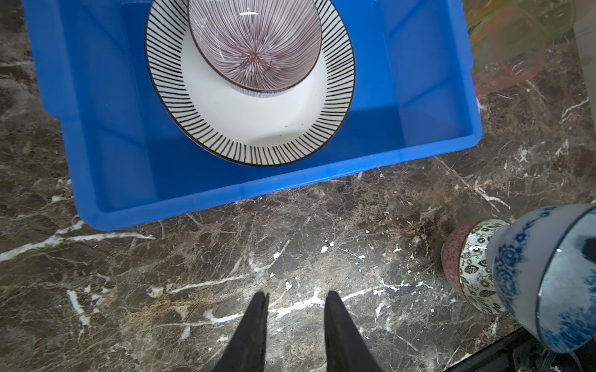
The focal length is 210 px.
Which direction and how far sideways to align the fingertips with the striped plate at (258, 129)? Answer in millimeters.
Left by 38 millimeters
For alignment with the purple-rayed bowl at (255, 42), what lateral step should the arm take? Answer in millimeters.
Left by 39 millimeters
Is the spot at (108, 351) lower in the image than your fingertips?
Yes
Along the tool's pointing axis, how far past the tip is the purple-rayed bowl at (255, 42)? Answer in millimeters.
About 198 millimeters
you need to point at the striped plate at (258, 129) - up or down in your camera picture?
Up
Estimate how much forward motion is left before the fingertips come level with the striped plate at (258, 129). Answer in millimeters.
About 172 millimeters
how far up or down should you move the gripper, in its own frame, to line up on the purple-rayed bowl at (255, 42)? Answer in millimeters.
Up by 116 millimeters
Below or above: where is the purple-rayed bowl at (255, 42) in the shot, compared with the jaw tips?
Above
